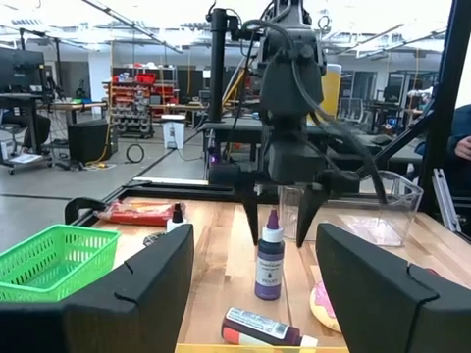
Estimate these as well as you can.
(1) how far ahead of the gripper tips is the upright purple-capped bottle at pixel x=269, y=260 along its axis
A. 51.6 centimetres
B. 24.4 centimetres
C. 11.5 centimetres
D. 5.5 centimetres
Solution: B
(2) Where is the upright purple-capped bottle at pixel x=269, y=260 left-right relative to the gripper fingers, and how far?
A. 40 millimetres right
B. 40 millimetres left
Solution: A
